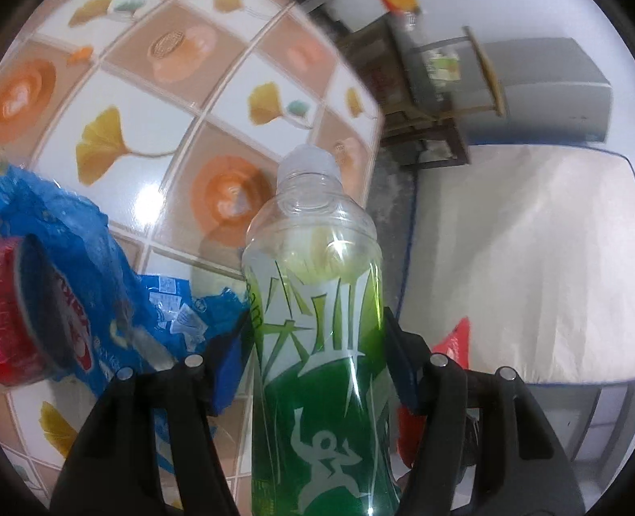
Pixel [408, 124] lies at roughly 100.1 cm from the camera.
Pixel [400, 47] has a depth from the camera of 61.8 cm.
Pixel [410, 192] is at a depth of 150.3 cm.
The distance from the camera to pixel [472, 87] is 105.8 cm.
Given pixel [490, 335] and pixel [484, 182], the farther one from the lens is pixel [484, 182].
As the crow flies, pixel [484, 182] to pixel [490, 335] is 91.4 cm.
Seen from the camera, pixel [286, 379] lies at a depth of 8.6 cm.
